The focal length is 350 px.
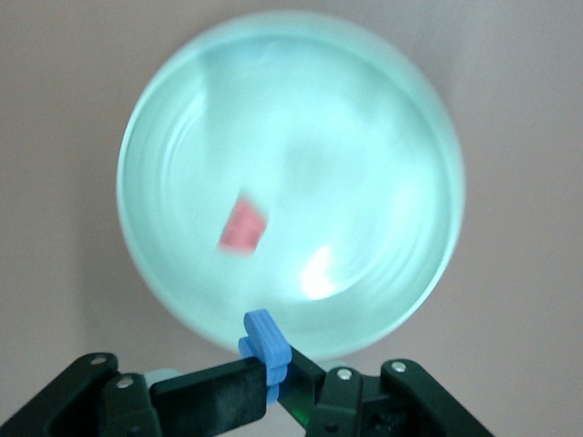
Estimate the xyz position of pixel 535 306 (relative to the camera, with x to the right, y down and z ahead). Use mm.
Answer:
(157, 55, 228)

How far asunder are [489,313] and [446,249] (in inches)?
2.96

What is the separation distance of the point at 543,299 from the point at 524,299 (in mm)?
11

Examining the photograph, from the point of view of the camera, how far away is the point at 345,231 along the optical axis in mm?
226

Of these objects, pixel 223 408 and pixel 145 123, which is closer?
pixel 223 408

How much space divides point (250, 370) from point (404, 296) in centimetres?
13.0

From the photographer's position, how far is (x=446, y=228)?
0.20 metres

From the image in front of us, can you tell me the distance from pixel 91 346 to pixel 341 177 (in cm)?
25.3

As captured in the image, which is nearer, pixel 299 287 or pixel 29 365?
pixel 299 287

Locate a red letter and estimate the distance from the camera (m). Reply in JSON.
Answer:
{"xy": [243, 225], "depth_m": 0.227}

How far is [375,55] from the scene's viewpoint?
0.565 feet

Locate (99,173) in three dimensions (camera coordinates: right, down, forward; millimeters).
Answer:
(-135, -34, 244)

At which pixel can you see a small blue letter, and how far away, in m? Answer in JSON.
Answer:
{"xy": [265, 342], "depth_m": 0.124}

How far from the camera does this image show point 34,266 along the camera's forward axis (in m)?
0.28

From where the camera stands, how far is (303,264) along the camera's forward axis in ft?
0.78

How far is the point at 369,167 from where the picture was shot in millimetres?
212

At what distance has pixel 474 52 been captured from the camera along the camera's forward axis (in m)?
0.19

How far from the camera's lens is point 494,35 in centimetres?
18.5

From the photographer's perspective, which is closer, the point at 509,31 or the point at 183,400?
the point at 183,400
